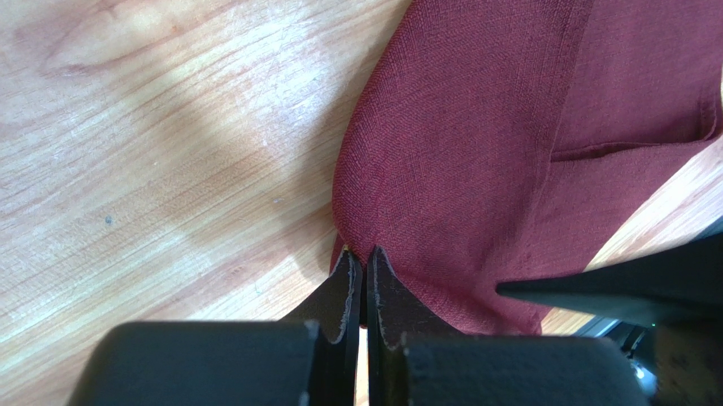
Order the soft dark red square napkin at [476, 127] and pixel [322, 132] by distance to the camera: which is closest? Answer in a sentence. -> Pixel [322, 132] is closer.
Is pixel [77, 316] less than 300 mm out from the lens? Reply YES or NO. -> YES
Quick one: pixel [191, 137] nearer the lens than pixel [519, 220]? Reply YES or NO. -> YES
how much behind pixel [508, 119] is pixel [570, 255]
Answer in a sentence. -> Pixel [570, 255] is farther by 71 mm.
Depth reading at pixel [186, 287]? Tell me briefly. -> Looks like 145 mm.
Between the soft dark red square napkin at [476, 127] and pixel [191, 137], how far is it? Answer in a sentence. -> The distance is about 123 mm.
